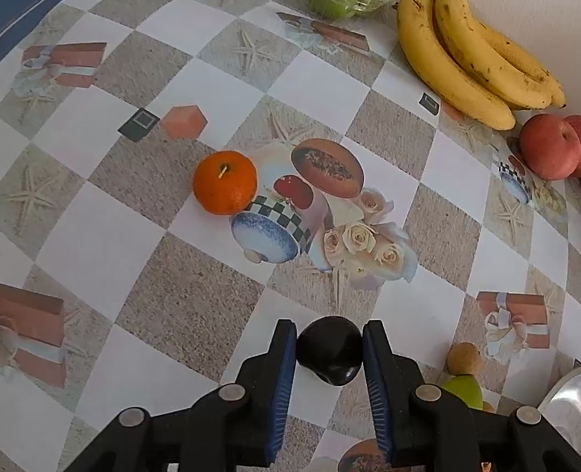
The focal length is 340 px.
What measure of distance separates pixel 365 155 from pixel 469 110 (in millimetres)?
135

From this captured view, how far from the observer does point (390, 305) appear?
0.672 ft

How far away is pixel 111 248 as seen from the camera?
0.18m

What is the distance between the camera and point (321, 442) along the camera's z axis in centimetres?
16.7

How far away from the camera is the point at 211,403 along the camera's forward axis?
0.07 meters

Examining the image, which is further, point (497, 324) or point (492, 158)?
point (492, 158)

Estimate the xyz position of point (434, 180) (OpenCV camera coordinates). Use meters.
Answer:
(0.112, -0.044, 0.242)

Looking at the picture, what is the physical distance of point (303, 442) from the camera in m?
0.17

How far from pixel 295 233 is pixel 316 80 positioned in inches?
5.11

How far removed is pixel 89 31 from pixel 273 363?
0.30m

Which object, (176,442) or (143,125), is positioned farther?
(143,125)

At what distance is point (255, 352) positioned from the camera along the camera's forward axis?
0.18 meters

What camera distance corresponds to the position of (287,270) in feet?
0.65

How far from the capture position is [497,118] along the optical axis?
26.6cm

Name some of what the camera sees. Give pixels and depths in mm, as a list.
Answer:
- checkered desk [189, 294]: 180 mm

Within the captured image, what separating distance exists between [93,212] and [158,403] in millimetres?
117

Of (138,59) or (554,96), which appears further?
(554,96)

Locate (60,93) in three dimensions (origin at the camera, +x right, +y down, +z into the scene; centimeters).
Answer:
(-17.9, -10.7, 19.4)
